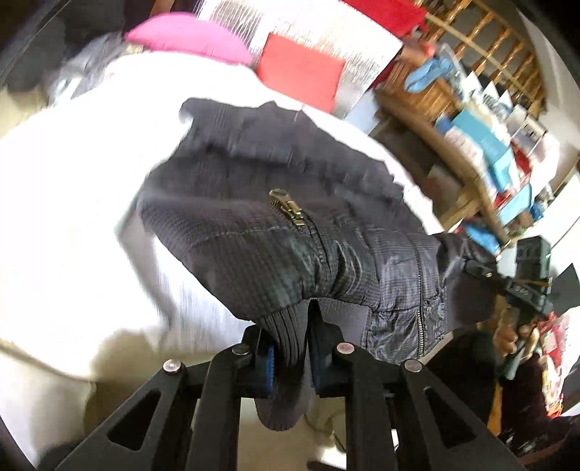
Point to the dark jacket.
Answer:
[276, 203]

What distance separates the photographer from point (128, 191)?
0.20m

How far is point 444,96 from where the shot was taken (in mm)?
576

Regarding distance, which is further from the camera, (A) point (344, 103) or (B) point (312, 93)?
(A) point (344, 103)

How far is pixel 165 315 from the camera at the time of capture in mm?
173

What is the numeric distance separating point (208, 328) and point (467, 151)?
0.90m

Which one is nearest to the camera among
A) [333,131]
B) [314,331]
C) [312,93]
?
[314,331]

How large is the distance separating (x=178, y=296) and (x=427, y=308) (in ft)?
0.83

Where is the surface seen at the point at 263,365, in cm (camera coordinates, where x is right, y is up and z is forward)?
(-1.0, -4.5, 7.6)

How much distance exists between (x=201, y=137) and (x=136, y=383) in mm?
288

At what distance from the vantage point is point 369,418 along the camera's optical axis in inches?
1.68

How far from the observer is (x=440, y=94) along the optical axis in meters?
0.58

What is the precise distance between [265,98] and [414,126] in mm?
662

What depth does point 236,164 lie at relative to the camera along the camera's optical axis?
0.877ft

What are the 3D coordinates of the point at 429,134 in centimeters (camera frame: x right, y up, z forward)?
(56.3, 45.3, 66.9)

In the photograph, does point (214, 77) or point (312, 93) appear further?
point (312, 93)

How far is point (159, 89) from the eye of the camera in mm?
380

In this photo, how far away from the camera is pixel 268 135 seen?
11.02 inches
